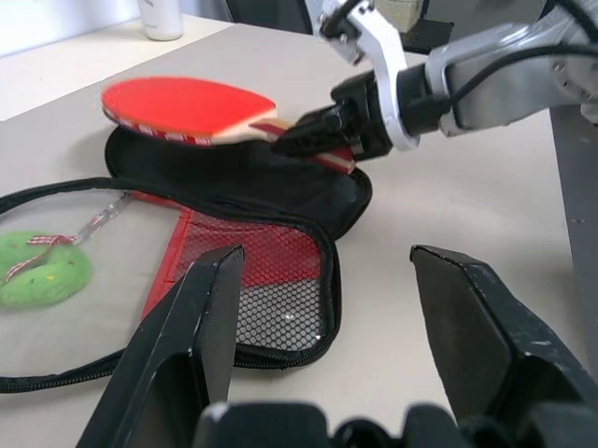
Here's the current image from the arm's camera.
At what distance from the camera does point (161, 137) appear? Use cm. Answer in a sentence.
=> The range from the camera to point (161, 137) is 30.9 centimeters.
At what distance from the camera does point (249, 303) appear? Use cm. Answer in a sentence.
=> The range from the camera to point (249, 303) is 23.7 centimeters.
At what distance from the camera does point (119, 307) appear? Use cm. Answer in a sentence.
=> The range from the camera to point (119, 307) is 23.5 centimeters.
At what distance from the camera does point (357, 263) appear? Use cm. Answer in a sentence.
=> The range from the camera to point (357, 263) is 27.1 centimeters.
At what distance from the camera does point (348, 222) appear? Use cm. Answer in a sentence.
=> The range from the camera to point (348, 222) is 30.0 centimeters.
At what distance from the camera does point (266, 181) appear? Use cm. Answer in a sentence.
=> The range from the camera to point (266, 181) is 33.5 centimeters.
